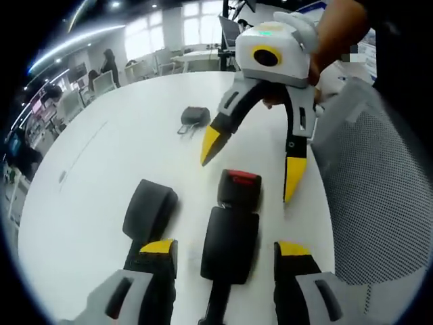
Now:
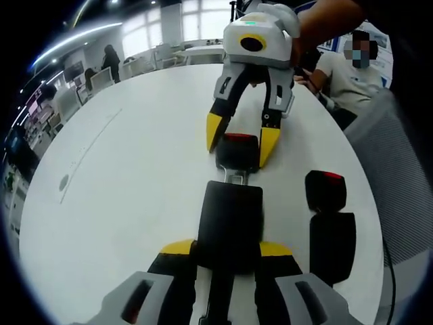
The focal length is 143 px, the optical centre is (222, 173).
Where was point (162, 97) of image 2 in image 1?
[141, 108]
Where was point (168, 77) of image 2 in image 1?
[153, 87]
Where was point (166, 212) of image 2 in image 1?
[117, 197]
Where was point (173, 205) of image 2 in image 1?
[122, 192]
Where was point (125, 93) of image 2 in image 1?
[116, 102]
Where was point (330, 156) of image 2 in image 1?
[271, 157]
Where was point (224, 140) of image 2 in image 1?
moved
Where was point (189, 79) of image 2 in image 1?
[168, 90]
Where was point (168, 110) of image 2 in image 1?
[140, 121]
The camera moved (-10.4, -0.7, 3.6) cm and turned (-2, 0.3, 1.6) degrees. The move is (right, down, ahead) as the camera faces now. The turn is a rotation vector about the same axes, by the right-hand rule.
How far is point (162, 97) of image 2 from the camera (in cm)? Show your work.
In image 1: (141, 108)
Lens distortion: too large to triangulate
Estimated depth ~ 31.9 cm
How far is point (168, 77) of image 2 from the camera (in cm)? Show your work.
In image 1: (153, 87)
Lens distortion: too large to triangulate
Estimated depth ~ 44.2 cm
